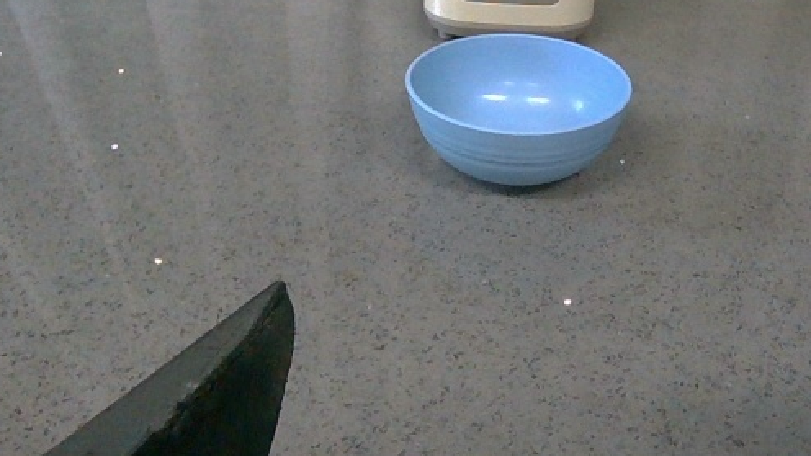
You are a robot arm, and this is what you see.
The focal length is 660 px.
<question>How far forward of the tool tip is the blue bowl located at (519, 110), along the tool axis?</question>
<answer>Approx. 33.6 centimetres.</answer>
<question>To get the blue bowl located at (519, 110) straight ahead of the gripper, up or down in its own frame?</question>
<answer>Down.</answer>
